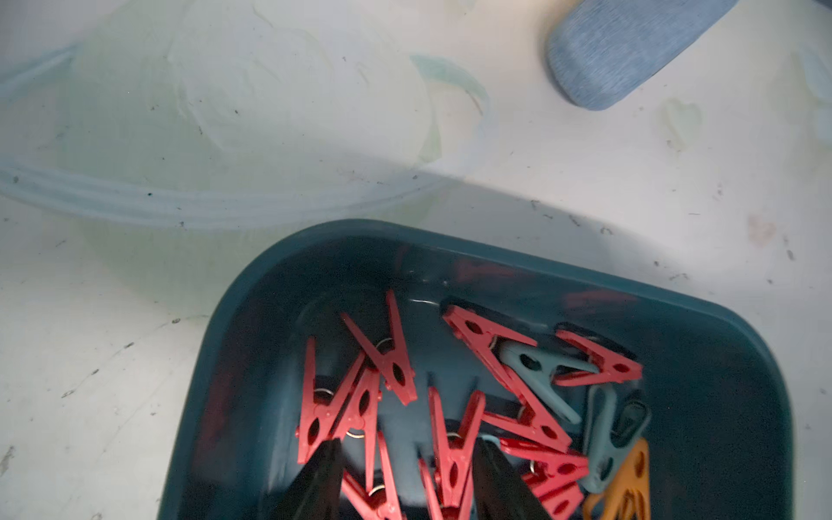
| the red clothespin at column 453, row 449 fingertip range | 7.4 centimeters |
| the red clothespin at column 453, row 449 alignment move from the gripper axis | right 2.5 centimeters / down 5.9 centimeters |
